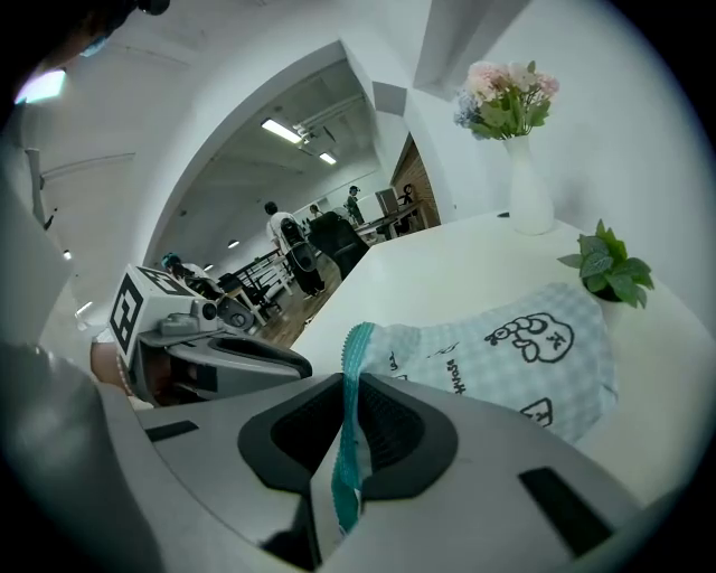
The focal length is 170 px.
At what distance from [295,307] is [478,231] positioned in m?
2.780

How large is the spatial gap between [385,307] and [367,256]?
35.6 cm

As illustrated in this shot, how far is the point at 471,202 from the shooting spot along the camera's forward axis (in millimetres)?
803

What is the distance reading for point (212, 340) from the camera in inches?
4.64

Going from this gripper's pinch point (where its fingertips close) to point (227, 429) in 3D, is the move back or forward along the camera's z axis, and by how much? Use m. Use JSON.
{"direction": "back", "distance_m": 0.066}

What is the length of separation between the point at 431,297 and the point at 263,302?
3434mm

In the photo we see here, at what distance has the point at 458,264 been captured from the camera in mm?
296

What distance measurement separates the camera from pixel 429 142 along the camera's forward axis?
76.2 centimetres

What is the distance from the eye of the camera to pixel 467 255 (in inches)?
12.16

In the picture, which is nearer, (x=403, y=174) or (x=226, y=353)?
(x=226, y=353)

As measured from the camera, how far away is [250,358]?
112mm

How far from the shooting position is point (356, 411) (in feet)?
0.316

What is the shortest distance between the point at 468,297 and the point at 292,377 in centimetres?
23.3

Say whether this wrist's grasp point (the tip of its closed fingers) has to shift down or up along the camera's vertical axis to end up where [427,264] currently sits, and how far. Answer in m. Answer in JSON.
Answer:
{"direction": "up", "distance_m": 0.110}

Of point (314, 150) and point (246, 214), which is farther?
point (246, 214)

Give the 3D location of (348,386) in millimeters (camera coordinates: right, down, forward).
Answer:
(-3, 61, 99)

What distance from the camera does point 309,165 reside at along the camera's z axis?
4.018 metres

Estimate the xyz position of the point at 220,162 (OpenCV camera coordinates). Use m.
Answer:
(-2.593, -2.498, 2.322)

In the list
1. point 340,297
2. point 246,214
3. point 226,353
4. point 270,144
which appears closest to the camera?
point 226,353

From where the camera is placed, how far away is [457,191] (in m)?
0.804

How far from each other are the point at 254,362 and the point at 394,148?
9.564 ft

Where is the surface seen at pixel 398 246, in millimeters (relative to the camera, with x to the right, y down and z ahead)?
(152, -149, 555)

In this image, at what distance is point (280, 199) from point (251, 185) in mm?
907

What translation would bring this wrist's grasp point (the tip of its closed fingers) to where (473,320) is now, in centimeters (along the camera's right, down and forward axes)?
(13.5, -2.1, 5.1)

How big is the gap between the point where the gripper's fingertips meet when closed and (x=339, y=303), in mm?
259

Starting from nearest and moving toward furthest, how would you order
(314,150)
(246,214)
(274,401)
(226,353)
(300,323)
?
(274,401) → (226,353) → (300,323) → (314,150) → (246,214)

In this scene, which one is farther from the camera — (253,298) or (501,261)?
(253,298)
